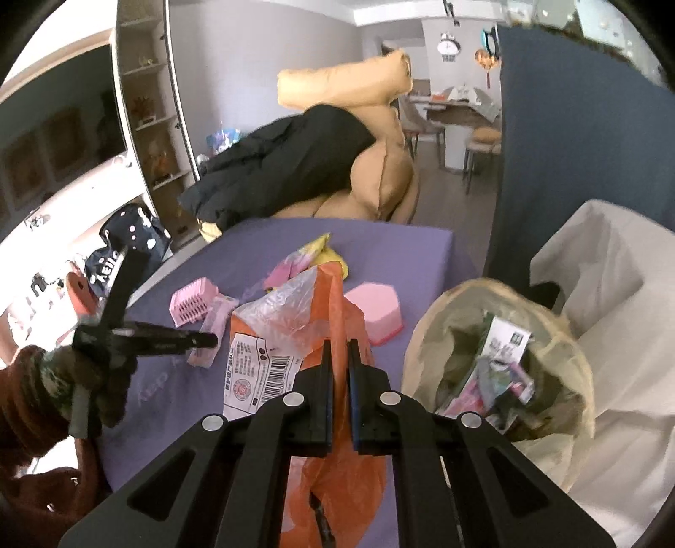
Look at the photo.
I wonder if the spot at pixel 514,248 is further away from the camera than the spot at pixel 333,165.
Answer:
No
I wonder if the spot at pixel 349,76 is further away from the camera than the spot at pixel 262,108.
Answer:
No
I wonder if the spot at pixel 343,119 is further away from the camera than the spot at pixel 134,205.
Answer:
No
